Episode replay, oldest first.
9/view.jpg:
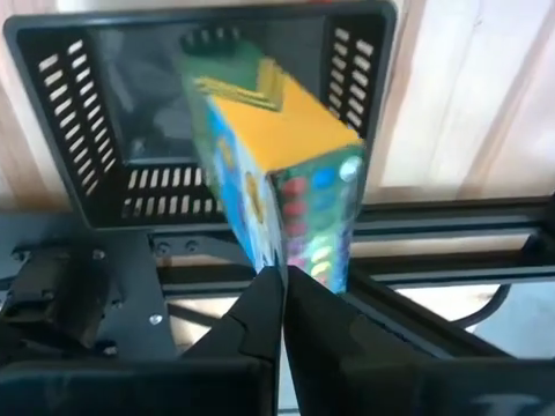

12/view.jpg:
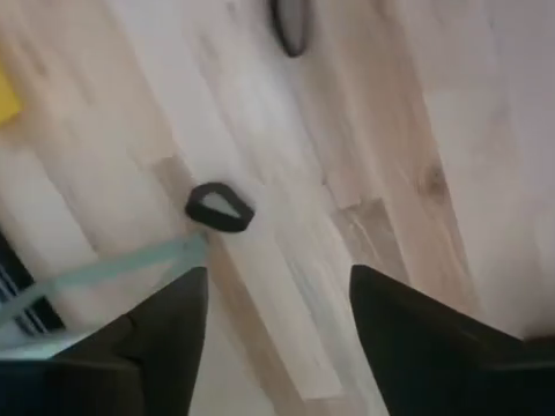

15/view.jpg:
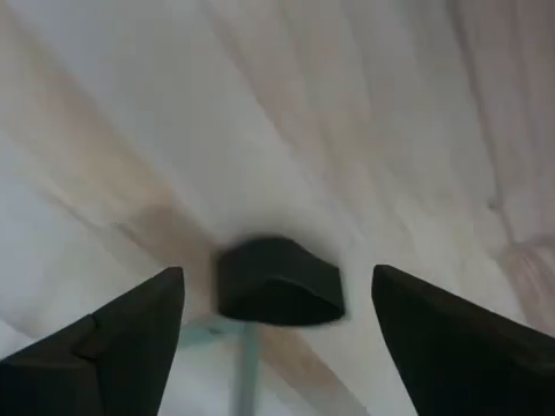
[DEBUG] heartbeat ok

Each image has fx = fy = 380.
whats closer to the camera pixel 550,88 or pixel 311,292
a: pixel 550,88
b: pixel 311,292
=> a
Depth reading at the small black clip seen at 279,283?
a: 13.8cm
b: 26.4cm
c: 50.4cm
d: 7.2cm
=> a
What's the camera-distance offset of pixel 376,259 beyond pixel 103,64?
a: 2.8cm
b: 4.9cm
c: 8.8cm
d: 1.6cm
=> b
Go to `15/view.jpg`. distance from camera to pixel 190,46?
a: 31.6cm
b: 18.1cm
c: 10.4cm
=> c
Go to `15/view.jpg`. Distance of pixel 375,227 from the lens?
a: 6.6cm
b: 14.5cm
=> b
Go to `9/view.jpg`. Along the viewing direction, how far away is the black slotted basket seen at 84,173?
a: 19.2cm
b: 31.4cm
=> a
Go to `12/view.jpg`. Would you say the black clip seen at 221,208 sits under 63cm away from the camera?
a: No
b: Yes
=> b
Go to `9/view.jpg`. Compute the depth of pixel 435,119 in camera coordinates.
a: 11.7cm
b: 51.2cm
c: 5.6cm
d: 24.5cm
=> d
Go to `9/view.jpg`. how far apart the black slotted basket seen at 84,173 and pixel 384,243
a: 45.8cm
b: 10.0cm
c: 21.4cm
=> c
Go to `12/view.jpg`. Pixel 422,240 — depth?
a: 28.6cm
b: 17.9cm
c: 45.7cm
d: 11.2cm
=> a
